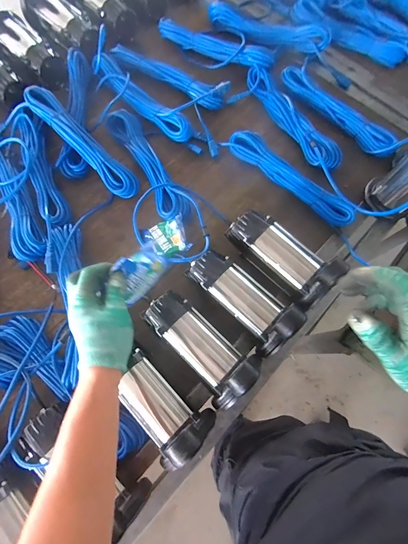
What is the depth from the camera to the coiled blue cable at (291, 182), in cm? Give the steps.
Edges: (232, 135), (353, 221)
Physical size parallel to the image plane ≈ 37.2 cm
Size in the image = √((353 - 232)² + (221 - 135)²) = 148 px
Focal length ≈ 290 px
Distance = focal length · physical size / size in the image = 290 · 37.2 / 148 = 72.9 cm
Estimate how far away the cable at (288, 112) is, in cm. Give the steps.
Edges: (247, 71), (338, 167)
Physical size parallel to the image plane ≈ 35.6 cm
Size in the image = √((338 - 247)² + (167 - 71)²) = 132 px
Distance = focal length · physical size / size in the image = 290 · 35.6 / 132 = 78.2 cm
